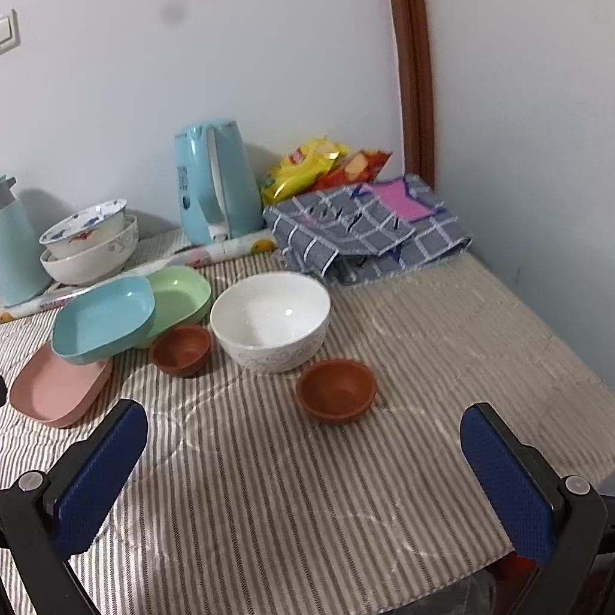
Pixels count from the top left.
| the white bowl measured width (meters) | 0.120 |
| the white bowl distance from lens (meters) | 0.410 |
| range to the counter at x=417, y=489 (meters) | 0.255 |
